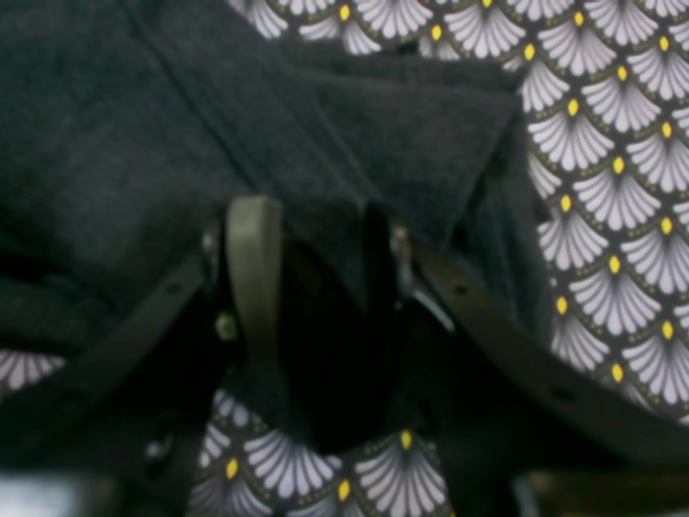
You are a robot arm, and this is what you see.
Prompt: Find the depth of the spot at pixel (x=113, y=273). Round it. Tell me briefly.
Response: Somewhere near 11cm.

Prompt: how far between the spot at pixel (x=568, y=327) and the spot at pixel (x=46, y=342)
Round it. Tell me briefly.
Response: About 18cm.

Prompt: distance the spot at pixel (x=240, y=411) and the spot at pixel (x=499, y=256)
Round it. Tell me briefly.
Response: Around 10cm, point to point.

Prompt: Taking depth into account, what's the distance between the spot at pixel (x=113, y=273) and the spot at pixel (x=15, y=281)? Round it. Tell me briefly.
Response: Around 4cm.

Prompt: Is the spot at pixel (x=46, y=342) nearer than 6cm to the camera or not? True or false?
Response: False

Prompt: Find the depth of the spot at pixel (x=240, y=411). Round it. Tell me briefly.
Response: That's 13cm.

